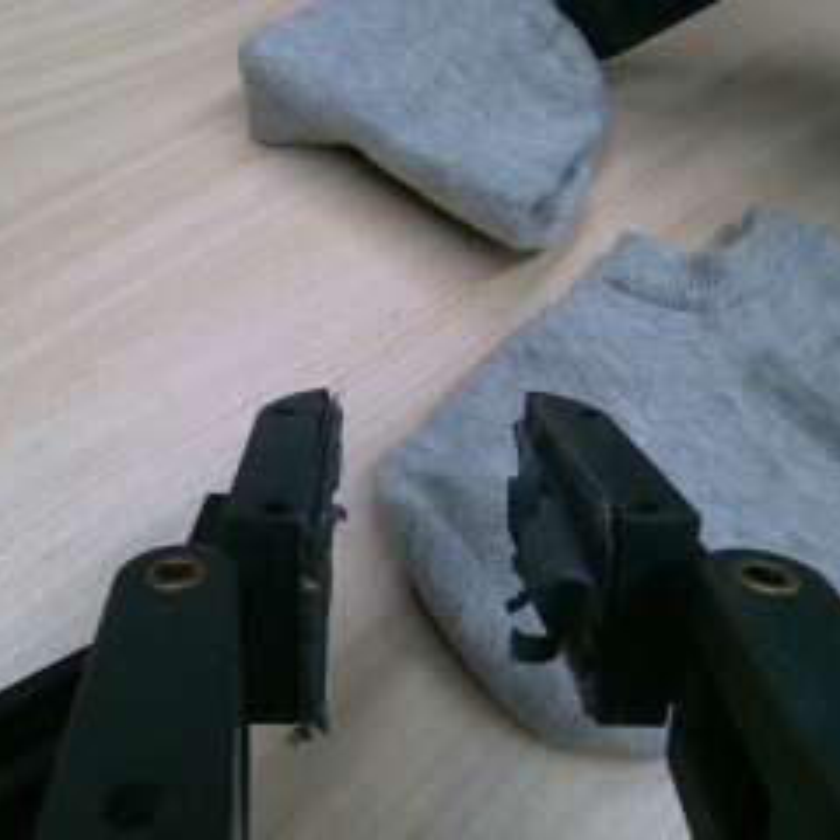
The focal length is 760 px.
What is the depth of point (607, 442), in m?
0.086
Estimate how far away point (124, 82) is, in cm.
19.6
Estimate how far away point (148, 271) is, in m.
0.164
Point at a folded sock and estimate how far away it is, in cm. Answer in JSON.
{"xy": [446, 85], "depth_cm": 18.4}
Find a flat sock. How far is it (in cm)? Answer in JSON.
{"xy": [747, 390], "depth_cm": 16.3}
